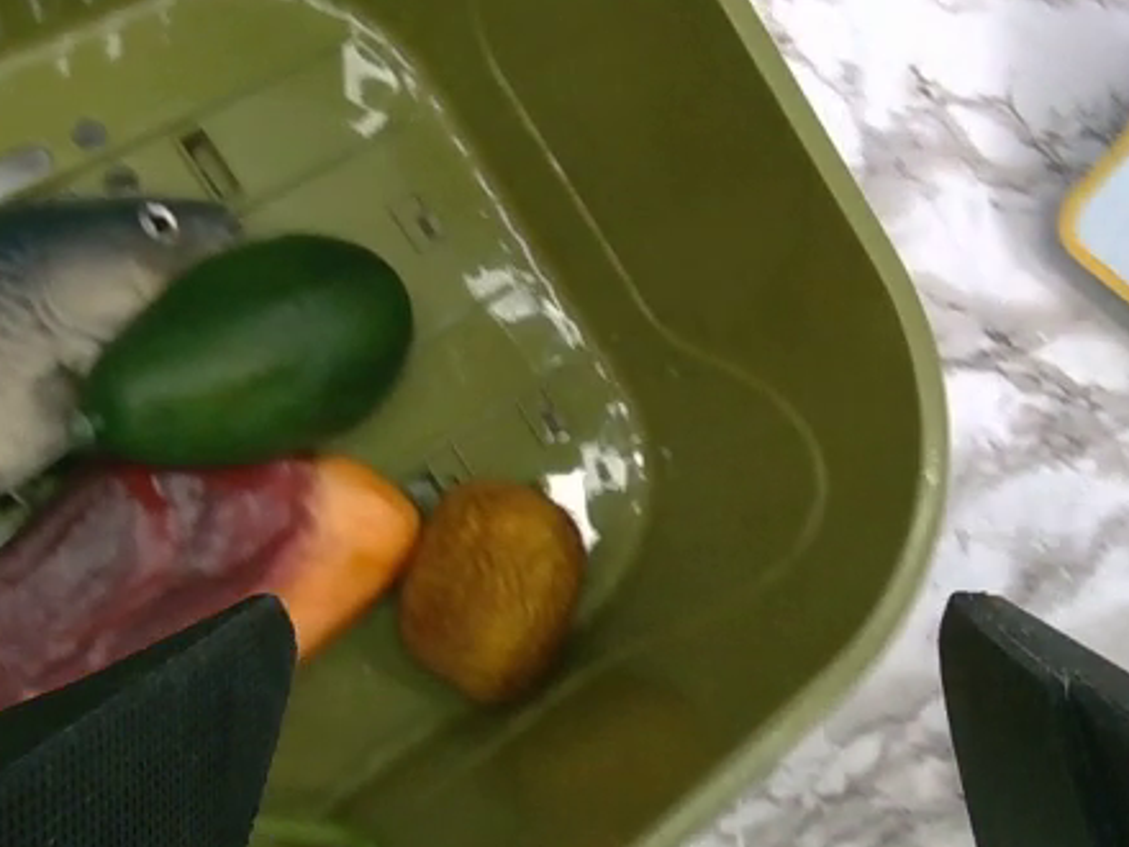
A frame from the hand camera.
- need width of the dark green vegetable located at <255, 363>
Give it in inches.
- Around 2.2 inches
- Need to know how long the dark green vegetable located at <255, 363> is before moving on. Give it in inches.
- Around 3.5 inches
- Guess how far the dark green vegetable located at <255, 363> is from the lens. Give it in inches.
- Around 11.3 inches
